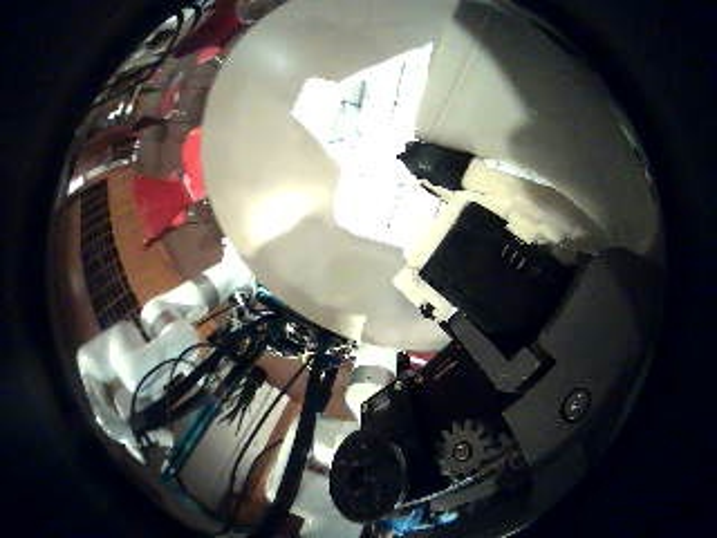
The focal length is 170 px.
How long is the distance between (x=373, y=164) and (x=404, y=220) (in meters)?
0.08

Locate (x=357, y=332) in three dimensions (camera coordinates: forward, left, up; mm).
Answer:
(355, -5, -147)

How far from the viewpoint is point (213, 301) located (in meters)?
0.35

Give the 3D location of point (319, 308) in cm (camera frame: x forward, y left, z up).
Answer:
(35.2, 7.6, -9.2)

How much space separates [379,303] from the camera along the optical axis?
31.0cm

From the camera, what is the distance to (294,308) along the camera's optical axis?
373 mm

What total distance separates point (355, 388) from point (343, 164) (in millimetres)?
396

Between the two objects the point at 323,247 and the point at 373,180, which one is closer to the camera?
the point at 373,180

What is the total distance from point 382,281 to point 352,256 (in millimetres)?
65

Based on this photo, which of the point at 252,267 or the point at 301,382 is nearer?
the point at 252,267

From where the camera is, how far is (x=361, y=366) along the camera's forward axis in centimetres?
33.6

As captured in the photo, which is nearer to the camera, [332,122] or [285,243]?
[332,122]

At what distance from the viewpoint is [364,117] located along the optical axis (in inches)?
6.79

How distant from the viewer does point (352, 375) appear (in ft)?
1.09

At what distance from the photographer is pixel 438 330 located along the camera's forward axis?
1.018 feet

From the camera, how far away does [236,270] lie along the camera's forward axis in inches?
16.44

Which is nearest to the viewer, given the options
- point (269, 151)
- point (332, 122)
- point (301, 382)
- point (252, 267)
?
point (332, 122)

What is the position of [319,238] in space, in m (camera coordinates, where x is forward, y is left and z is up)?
(0.285, 0.061, 0.044)

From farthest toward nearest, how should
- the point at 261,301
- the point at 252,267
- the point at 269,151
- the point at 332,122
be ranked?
the point at 261,301, the point at 252,267, the point at 269,151, the point at 332,122

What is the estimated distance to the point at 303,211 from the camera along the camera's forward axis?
0.27 metres

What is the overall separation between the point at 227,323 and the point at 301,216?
0.54m

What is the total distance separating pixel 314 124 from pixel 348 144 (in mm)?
56

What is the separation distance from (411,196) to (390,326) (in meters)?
0.24
